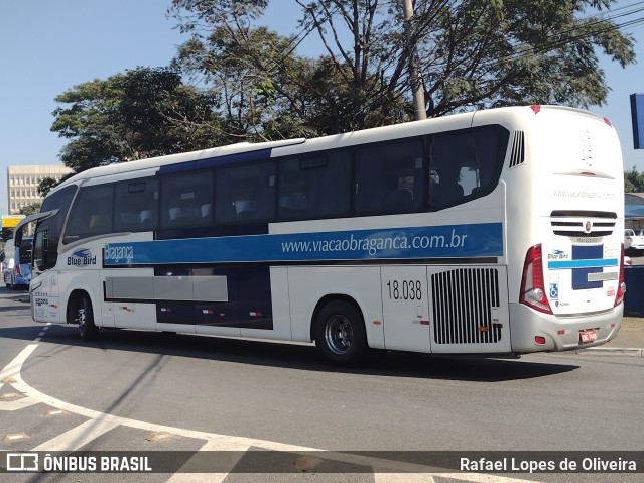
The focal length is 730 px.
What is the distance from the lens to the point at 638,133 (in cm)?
1651

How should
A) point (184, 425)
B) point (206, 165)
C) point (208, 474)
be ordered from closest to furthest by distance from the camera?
1. point (208, 474)
2. point (184, 425)
3. point (206, 165)

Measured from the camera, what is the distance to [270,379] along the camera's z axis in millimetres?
10562

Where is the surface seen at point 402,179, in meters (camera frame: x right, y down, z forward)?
(1.16, -0.88, 10.41)

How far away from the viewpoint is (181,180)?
1378cm

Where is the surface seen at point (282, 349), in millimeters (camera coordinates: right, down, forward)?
(-764, 2097, 14124)

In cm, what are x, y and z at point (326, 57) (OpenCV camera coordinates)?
(14, -627, 2481)

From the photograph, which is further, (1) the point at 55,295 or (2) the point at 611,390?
(1) the point at 55,295

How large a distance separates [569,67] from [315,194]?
10732 millimetres

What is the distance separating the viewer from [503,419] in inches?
294

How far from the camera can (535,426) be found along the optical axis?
282 inches

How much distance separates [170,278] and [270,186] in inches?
127

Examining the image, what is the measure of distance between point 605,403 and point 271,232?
5.98 metres

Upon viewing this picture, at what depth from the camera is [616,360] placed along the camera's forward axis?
11613 mm

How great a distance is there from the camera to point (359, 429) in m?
7.29

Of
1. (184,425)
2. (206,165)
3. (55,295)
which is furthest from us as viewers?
(55,295)

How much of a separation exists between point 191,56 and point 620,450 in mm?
20073

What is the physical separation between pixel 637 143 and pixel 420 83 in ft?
16.9

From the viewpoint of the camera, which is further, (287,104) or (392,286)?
(287,104)

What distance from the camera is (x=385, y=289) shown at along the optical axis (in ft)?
34.9

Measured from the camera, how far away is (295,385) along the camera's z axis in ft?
32.8

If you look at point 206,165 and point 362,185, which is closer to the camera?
point 362,185

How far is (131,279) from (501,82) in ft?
36.2
